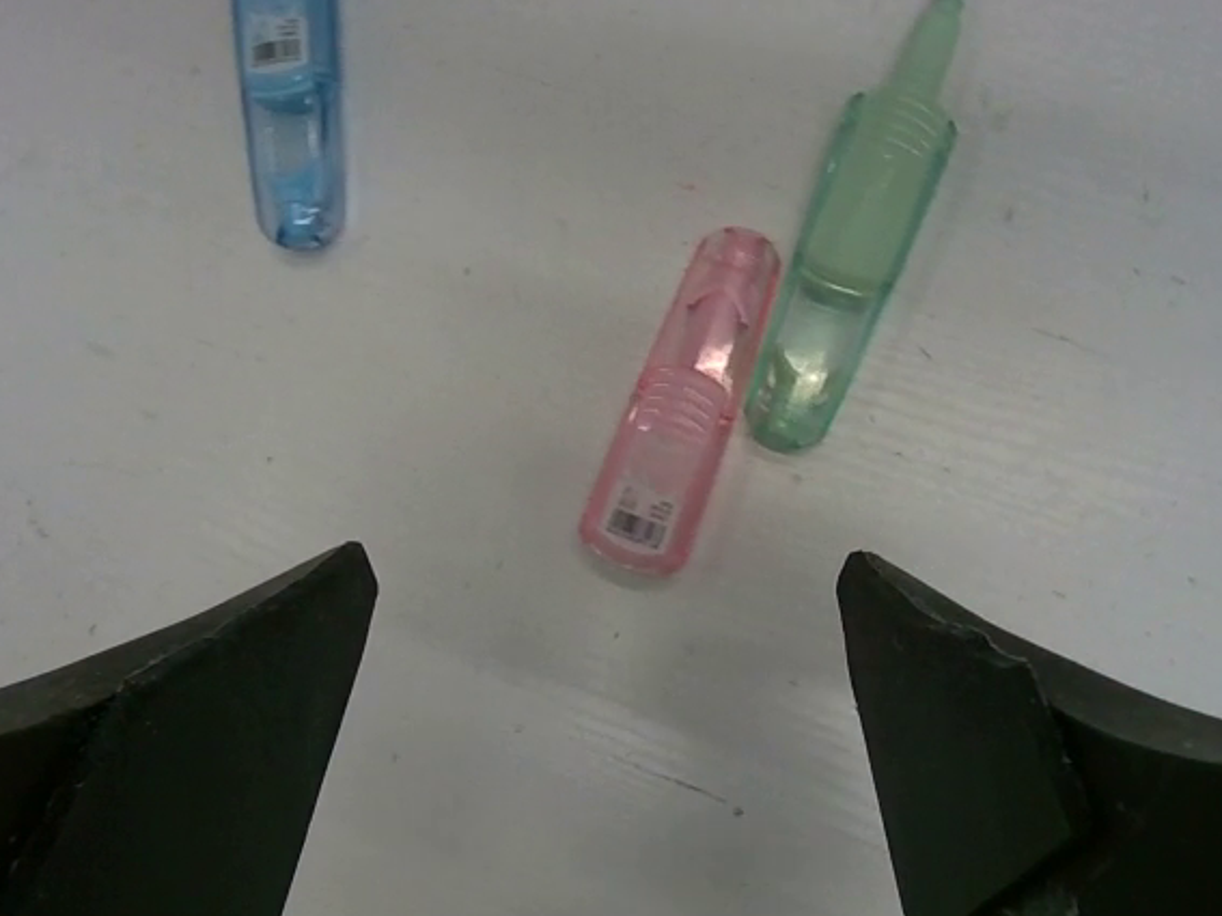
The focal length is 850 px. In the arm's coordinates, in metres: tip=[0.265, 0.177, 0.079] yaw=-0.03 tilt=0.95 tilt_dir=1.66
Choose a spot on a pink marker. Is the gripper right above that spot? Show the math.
Pink marker: at (654, 486)
Where the gripper would land: (648, 560)
Offset right in the picture ≈ 0.001 m
Offset up in the picture ≈ 0.018 m
Picture right, in the arm's axes = (cos(yaw), sin(yaw)) = (cos(-0.03), sin(-0.03)) = (1.000, -0.030)
Picture up, in the arm's axes = (-sin(yaw), cos(yaw)) = (0.030, 1.000)
Move = offset right * picture right + offset up * picture up = 0.001 * (1.000, -0.030) + 0.018 * (0.030, 1.000) = (0.002, 0.018) m
Target = tip + move = (0.265, 0.177) + (0.002, 0.018) = (0.267, 0.195) m
Length of the move = sqrt(0.002^2 + 0.018^2) = 0.018 m
Lined up (within 0.02 m)? 0.018 < 0.02, so yes
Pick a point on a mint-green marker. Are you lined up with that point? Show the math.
Mint-green marker: at (893, 141)
Where the gripper would land: (648, 560)
Offset right in the picture ≈ 0.057 m
Offset up in the picture ≈ 0.097 m
Picture right, in the arm's axes = (cos(yaw), sin(yaw)) = (cos(-0.03), sin(-0.03)) = (1.000, -0.030)
Picture up, in the arm's axes = (-sin(yaw), cos(yaw)) = (0.030, 1.000)
Move = offset right * picture right + offset up * picture up = 0.057 * (1.000, -0.030) + 0.097 * (0.030, 1.000) = (0.060, 0.095) m
Target = tip + move = (0.265, 0.177) + (0.060, 0.095) = (0.325, 0.272) m
Length of the move = sqrt(0.060^2 + 0.095^2) = 0.112 m
Lined up (within 0.02 m)? 0.112 >= 0.02, so no
